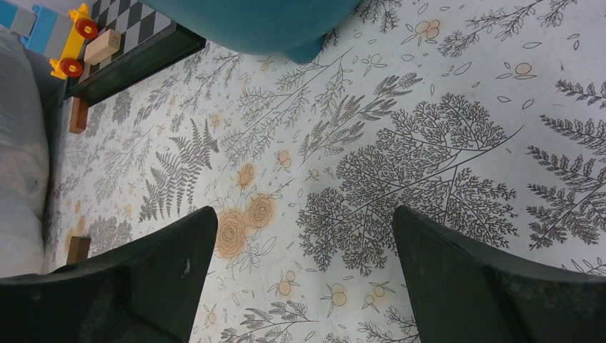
### How far left/right must the TCP travel to sit in line with the checkered board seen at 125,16?
Something like 24.8 cm to the left.

### How far should the end effector advance along its axis to be level with the checkered board?
Roughly 35.5 cm.

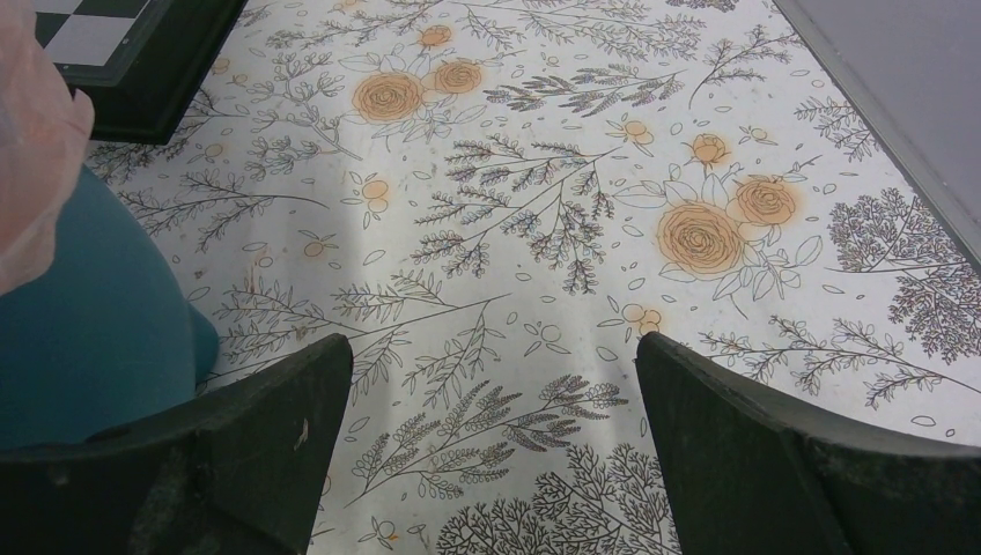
### How far left/right must the TCP travel to sit in line with the checkered board seen at 90,31?
Something like 20.6 cm to the left.

### How far should the end effector advance along its axis to be level with the checkered board seen at 90,31?
Roughly 17.9 cm.

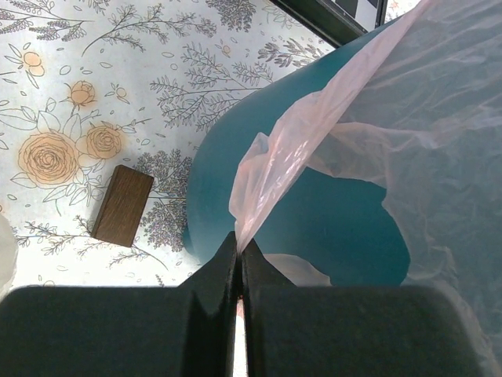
### How far left/right must the TCP travel to sit in line with the wooden block?
Something like 9.2 cm to the left.

### How far should the end effector advance along its axis to be level with the trash bag seen at 404,109?
Roughly 4.3 cm.

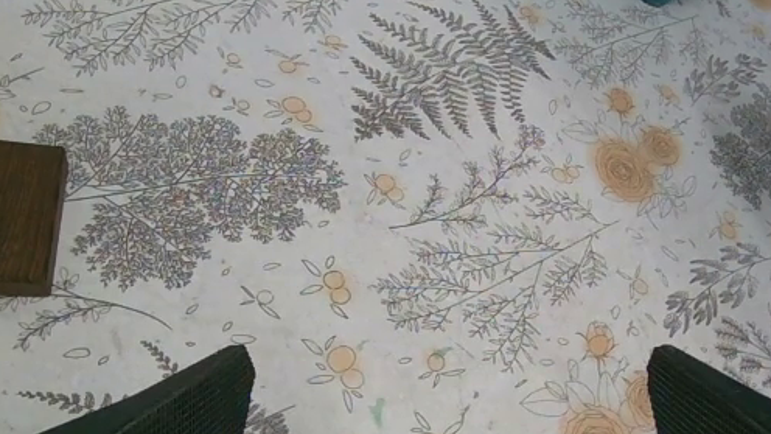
### How far left/right must the TCP travel to sit in line with the wooden block?
Something like 16.2 cm to the left.

### How far should the end effector advance along its axis to be level with the wooden block?
Roughly 7.3 cm.

